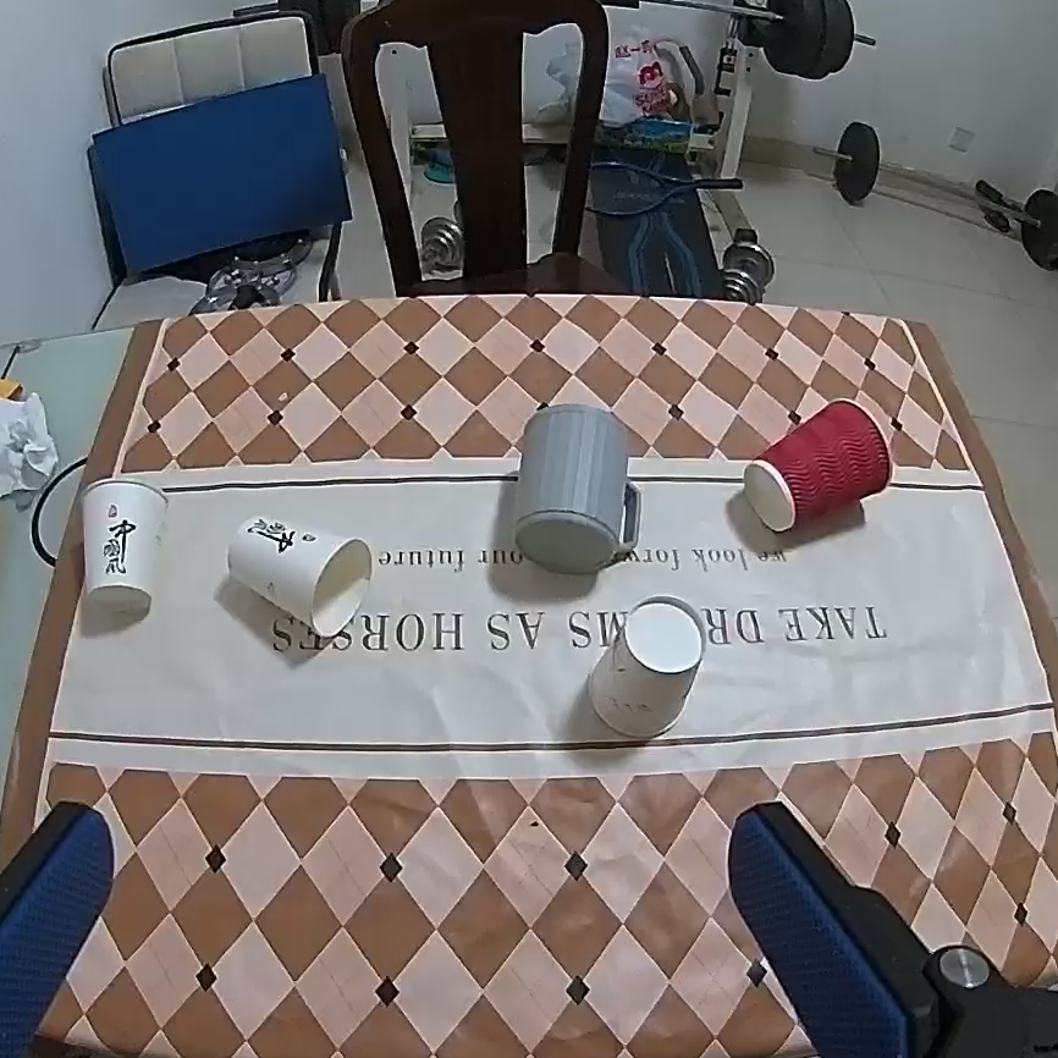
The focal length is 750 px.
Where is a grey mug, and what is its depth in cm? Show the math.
Position in the image: (571, 494)
Edges: (574, 403), (574, 574)
Size in pixels = 574 - 403 = 171 px
Actual size: about 12.4 cm
Depth = focal length * actual size / size in pixels = 750 * 12.4 / 171 = 54.4 cm
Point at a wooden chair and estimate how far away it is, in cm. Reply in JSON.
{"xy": [473, 127], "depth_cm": 99.5}
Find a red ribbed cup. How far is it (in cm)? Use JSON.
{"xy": [821, 466], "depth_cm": 50.9}
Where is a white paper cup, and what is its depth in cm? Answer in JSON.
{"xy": [121, 555], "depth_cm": 52.3}
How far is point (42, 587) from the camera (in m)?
0.581
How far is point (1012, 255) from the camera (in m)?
1.881
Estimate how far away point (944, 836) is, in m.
0.424
